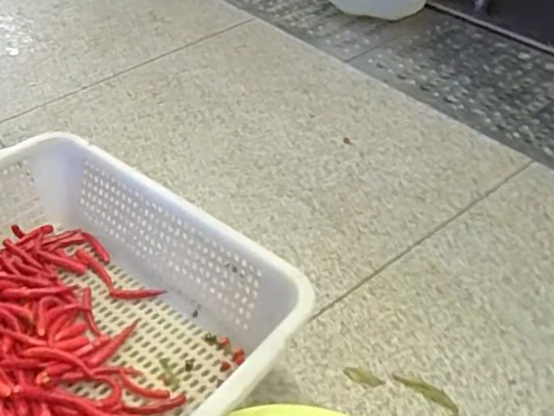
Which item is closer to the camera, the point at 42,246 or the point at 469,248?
the point at 42,246

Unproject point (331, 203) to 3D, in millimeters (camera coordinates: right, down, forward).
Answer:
(68, -8, 894)

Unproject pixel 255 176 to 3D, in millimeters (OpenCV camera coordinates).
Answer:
(-34, -47, 920)

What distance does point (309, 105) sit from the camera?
1.05 metres

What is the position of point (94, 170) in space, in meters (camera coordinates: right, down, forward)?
(-0.230, -0.047, 0.772)

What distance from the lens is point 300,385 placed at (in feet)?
2.28

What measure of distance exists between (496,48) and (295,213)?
55.9 centimetres

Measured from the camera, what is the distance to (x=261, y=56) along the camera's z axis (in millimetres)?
1140

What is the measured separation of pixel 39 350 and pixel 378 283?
400 mm

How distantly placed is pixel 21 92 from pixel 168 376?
61.6 centimetres

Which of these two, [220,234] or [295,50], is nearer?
[220,234]

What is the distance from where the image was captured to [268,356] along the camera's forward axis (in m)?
0.57

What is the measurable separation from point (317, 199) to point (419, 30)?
1.628 ft

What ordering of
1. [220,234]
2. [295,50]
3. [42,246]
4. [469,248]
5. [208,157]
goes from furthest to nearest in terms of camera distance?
1. [295,50]
2. [208,157]
3. [469,248]
4. [42,246]
5. [220,234]

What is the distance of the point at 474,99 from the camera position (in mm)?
1095

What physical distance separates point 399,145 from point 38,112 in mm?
573

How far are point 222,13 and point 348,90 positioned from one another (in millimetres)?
349

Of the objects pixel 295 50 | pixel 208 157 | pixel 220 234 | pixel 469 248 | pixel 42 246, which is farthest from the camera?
pixel 295 50

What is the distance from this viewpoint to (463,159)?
38.24 inches

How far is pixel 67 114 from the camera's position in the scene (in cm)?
99.8

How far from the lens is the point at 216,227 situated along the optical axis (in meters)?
0.69

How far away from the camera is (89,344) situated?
679 millimetres
